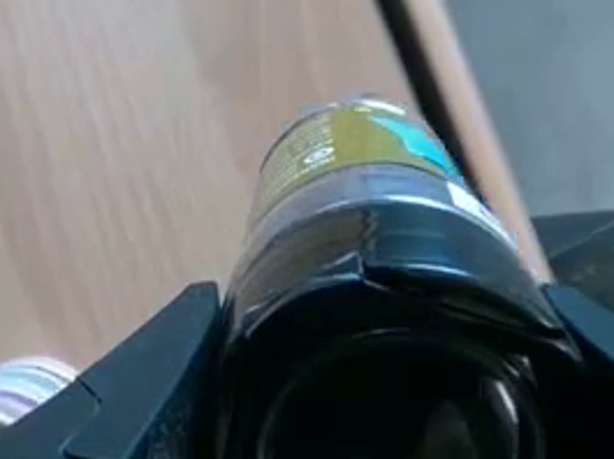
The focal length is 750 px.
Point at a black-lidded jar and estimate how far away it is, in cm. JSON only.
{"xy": [397, 390], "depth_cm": 8.1}
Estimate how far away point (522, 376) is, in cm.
8.1
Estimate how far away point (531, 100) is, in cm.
119.9
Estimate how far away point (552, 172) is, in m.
1.193
